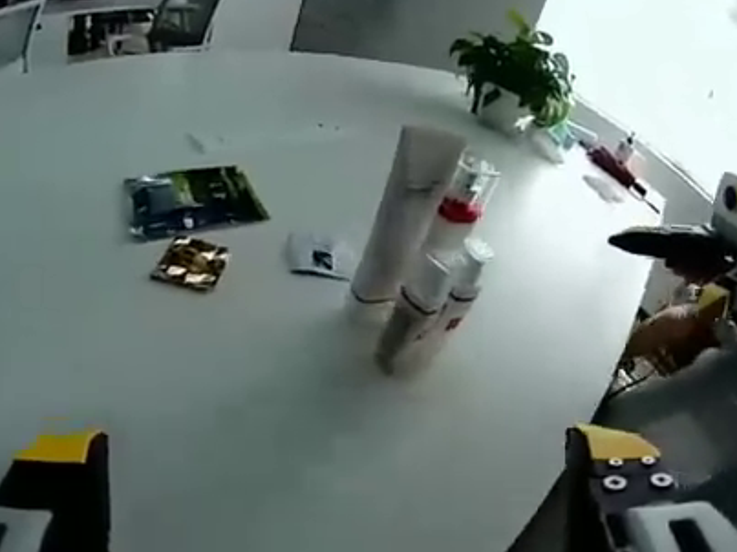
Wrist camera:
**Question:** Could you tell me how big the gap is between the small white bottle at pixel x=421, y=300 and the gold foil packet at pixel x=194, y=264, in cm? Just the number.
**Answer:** 15.0

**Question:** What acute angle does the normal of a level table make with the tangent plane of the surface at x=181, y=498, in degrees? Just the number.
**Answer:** 90

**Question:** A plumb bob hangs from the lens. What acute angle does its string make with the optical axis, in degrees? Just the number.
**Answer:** 50

